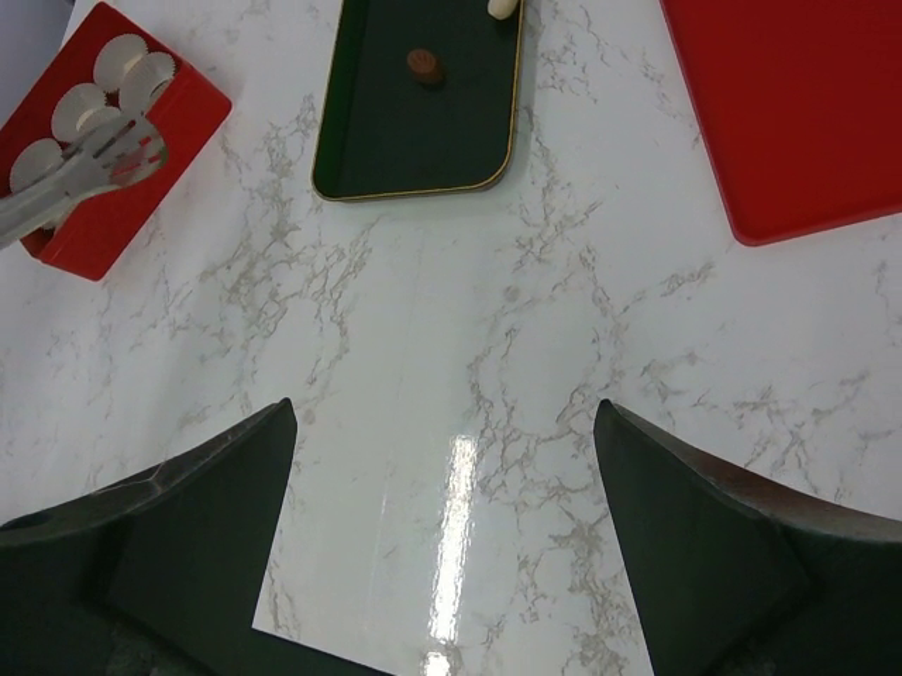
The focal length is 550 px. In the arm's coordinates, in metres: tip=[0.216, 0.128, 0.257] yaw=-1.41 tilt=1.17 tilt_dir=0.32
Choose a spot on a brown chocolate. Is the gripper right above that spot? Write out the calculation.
Brown chocolate: pixel (422, 65)
Spot straight below the gripper: (578, 461)
Gap right in the picture ≈ -0.106 m
Gap up in the picture ≈ 0.339 m
Picture right, in the arm's axes = (cos(yaw), sin(yaw)) = (cos(-1.41), sin(-1.41)) = (0.160, -0.987)
Picture up, in the arm's axes = (-sin(yaw), cos(yaw)) = (0.987, 0.160)
Move = gap right · picture right + gap up · picture up = -0.106 · (0.160, -0.987) + 0.339 · (0.987, 0.160) = (0.318, 0.159) m
New position = tip + move = (0.216, 0.128) + (0.318, 0.159) = (0.534, 0.287) m
Distance to move = √(0.318² + 0.159²) = 0.356 m
Lined up (within 0.02 m)? 0.356 ≥ 0.02, so no
